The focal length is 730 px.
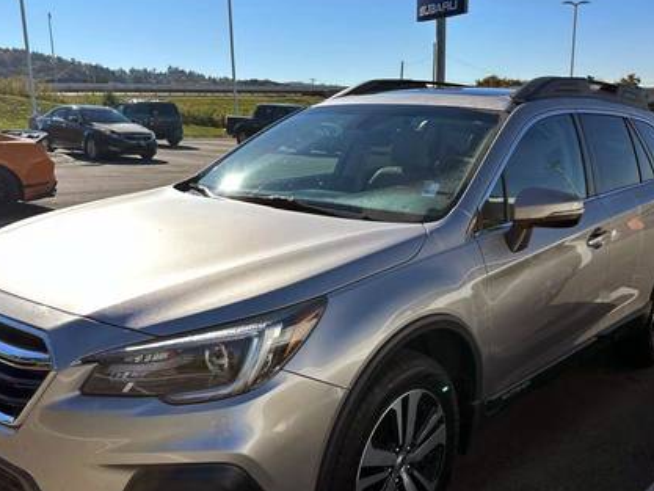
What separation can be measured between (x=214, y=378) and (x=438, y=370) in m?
0.95

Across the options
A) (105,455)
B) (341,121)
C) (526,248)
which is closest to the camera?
(105,455)

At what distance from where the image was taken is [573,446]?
3.70m

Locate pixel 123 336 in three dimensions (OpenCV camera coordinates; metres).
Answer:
(-0.59, 0.26, 2.10)

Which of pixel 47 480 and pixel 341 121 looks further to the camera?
pixel 341 121

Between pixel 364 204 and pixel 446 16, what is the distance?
22.6m

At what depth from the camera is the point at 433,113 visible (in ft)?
11.8

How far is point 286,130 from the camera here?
405 centimetres

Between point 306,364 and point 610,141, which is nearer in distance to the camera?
point 306,364

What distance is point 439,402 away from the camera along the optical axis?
9.07 feet

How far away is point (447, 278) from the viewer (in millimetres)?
2714

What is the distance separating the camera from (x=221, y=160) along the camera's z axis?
409 centimetres

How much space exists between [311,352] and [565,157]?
210 centimetres

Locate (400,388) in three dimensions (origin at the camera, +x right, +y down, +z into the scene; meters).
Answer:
(0.26, 0.50, 2.51)

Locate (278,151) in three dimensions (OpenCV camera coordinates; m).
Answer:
(-0.26, -0.49, 3.89)

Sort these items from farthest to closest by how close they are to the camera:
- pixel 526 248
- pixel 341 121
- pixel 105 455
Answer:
pixel 341 121, pixel 526 248, pixel 105 455

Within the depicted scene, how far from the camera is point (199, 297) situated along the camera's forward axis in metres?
2.23

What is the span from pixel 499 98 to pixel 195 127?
1671 inches

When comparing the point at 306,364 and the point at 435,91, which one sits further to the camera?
the point at 435,91

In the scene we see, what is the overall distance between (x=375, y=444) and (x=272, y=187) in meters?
1.46

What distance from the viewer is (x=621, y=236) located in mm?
3970

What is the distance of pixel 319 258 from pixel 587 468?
6.31 ft

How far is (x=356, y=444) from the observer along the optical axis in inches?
93.0
